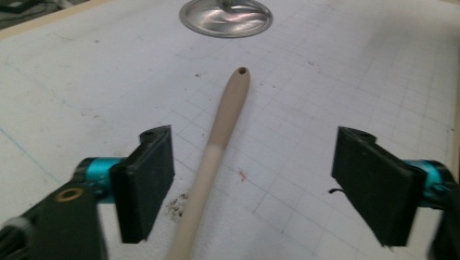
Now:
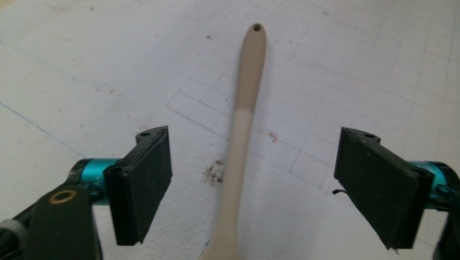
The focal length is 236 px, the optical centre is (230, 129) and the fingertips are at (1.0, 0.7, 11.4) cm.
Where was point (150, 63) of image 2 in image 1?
[138, 94]
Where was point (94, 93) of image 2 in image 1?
[79, 117]
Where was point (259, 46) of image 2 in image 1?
[242, 87]
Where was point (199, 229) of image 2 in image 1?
out of view
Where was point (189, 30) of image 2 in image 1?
[180, 68]
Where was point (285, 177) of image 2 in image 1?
[248, 217]
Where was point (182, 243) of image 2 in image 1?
out of view
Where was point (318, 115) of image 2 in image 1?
[290, 158]
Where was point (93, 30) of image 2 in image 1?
[93, 60]
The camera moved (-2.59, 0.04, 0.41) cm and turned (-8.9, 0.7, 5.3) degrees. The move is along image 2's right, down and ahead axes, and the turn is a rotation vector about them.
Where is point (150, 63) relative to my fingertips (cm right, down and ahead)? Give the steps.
Same point in image 1: (138, 94)
Lens distortion: small
Without the rotation = (138, 94) rotated by (8.9, -0.7, -5.3) degrees = (127, 64)
Shift in x = 127 - 150 = -23 px
Pixels from centre = 127 - 230 = -103 px
Depth = (focal length * move right - pixels from centre * move ahead) / shift = (236 * (-2.59) - (-103) * 0.41) / (-23) = (-611.24 - (-42.23)) / (-23) = -569.01 / (-23) = 24.7 cm
Right of the camera = (x - centre x) * depth / focal length = (150 - 230) * 24.7 / 236 = -8.4 cm
Down from the camera = (y - centre y) * depth / focal length = (63 - 129) * 24.7 / 236 = -6.9 cm
From the fingertips = (right, down, depth) - fingertips = (-8.4, -6.9, 24.7) - (1.0, 0.7, 11.4) = (-9.4, -7.6, 13.3) cm
Between the fingers? no
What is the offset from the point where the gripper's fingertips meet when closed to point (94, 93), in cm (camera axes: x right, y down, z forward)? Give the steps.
Same point in image 1: (79, 117)
Lens distortion: small
Without the rotation = (79, 117) rotated by (8.9, -0.7, -5.3) degrees = (70, 94)
Shift in x = 70 - 94 = -24 px
Pixels from centre = 70 - 230 = -160 px
Depth = (focal length * move right - pixels from centre * move ahead) / shift = (236 * (-2.59) - (-160) * 0.41) / (-24) = (-611.24 - (-65.6)) / (-24) = -545.64 / (-24) = 22.7 cm
Right of the camera = (x - centre x) * depth / focal length = (94 - 230) * 22.7 / 236 = -13.1 cm
Down from the camera = (y - centre y) * depth / focal length = (93 - 129) * 22.7 / 236 = -3.5 cm
From the fingertips = (right, down, depth) - fingertips = (-13.1, -3.5, 22.7) - (1.0, 0.7, 11.4) = (-14.1, -4.2, 11.3) cm
Between the fingers? no
